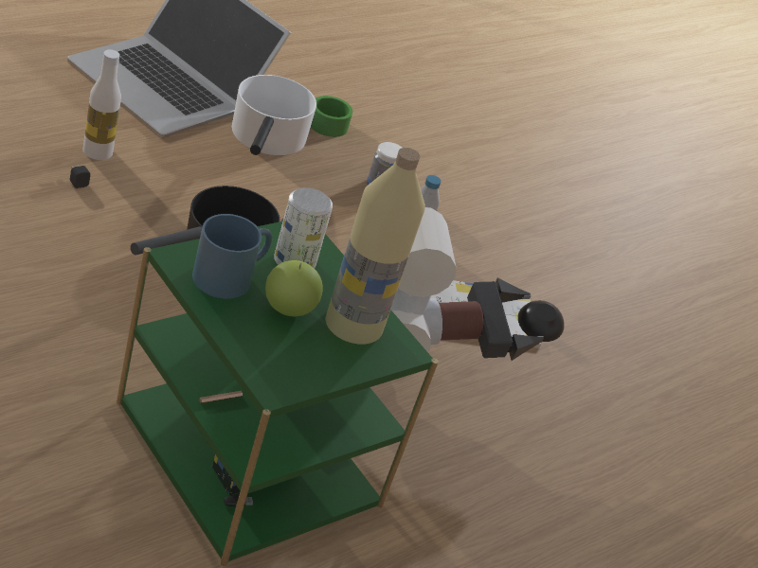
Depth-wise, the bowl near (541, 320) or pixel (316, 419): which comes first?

pixel (316, 419)

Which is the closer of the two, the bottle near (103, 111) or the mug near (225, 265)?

the mug

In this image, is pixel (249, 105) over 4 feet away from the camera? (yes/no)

yes

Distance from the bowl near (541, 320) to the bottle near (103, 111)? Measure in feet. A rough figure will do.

approx. 3 feet

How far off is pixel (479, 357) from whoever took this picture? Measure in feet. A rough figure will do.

approx. 8 feet

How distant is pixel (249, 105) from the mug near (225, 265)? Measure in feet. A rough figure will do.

approx. 4 feet

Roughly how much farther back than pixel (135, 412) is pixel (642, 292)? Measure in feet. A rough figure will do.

approx. 2 feet

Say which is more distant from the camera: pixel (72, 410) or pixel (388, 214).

pixel (72, 410)

